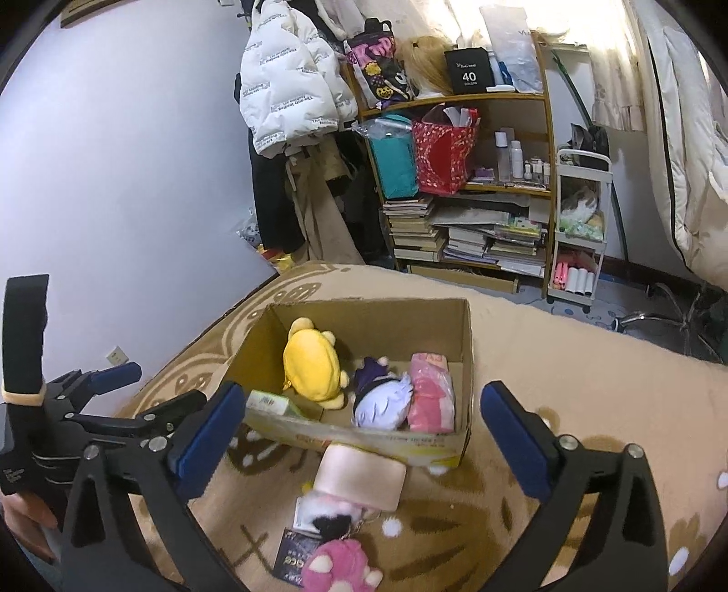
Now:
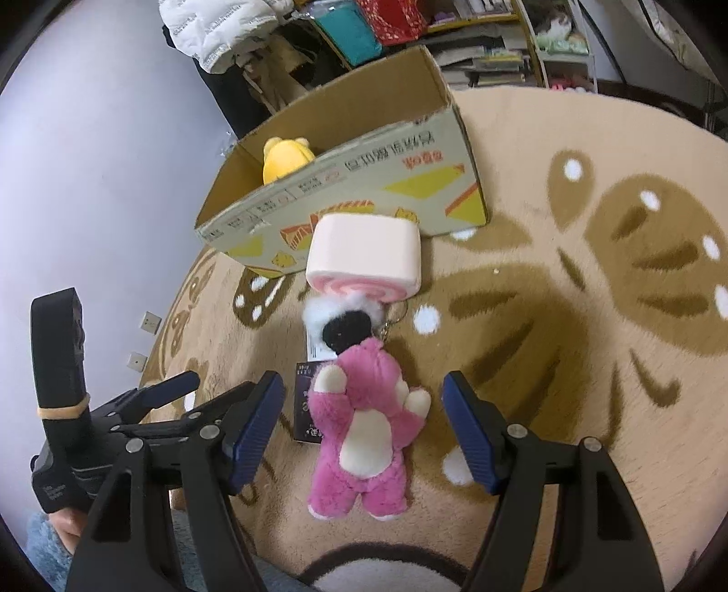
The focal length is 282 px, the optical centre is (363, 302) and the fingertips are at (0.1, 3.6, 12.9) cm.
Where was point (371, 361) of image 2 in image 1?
[351, 557]
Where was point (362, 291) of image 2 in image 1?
[352, 504]
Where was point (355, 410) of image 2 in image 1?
[334, 582]
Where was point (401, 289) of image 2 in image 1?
[381, 510]
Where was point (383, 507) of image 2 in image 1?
out of view
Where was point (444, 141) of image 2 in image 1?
[450, 443]
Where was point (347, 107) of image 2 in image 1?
[379, 323]
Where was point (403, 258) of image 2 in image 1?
[389, 495]
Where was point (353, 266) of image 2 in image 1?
[351, 495]
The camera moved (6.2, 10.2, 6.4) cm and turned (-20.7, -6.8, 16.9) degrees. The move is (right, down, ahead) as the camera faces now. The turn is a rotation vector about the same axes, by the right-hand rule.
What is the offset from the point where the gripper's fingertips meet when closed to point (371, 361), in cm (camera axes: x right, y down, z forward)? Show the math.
In image 1: (351, 557)
Lens distortion: too large to triangulate
Estimated depth ≈ 16.2 cm
Right of the camera = (x - centre x) × depth / focal length = (371 - 363) × 16.2 / 282 = 0.5 cm
Down from the camera = (y - centre y) × depth / focal length = (361 - 302) × 16.2 / 282 = 3.4 cm
From the fingertips = (right, down, depth) - fingertips = (0.5, 3.4, 16.2) - (0.1, 3.6, 12.9) = (0.4, -0.2, 3.3) cm
Would the fingertips close on that exact spot? no
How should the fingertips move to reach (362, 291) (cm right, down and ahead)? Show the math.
In image 1: (352, 504)
Lens distortion: too large to triangulate
Estimated depth ≈ 19.7 cm
Right of the camera = (x - centre x) × depth / focal length = (362 - 363) × 19.7 / 282 = -0.1 cm
Down from the camera = (y - centre y) × depth / focal length = (291 - 302) × 19.7 / 282 = -0.8 cm
From the fingertips = (right, down, depth) - fingertips = (-0.1, -0.8, 19.7) - (0.1, 3.6, 12.9) = (-0.2, -4.4, 6.8) cm
Would the fingertips close on that exact spot? no
